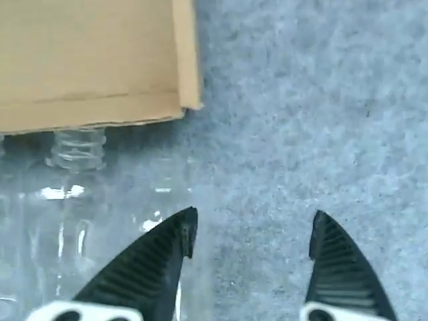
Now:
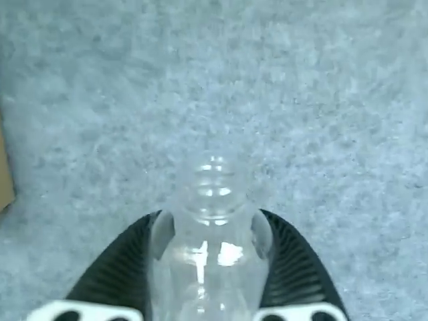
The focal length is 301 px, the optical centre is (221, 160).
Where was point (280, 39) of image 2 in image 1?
out of view
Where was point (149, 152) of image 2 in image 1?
out of view
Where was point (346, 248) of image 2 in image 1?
out of view
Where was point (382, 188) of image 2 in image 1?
out of view
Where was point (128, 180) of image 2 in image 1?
[355, 32]
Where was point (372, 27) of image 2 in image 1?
out of view
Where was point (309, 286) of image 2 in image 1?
on the gripper
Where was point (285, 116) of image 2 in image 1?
out of view
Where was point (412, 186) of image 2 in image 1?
out of view
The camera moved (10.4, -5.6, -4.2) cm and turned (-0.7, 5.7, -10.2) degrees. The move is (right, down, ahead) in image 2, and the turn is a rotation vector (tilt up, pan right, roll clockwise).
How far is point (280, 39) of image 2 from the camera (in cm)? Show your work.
In image 1: out of view, so can't triangulate
Depth by eye: about 14.0 cm
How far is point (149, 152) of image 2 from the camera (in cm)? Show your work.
In image 1: out of view, so can't triangulate
Depth by eye: about 16.3 cm
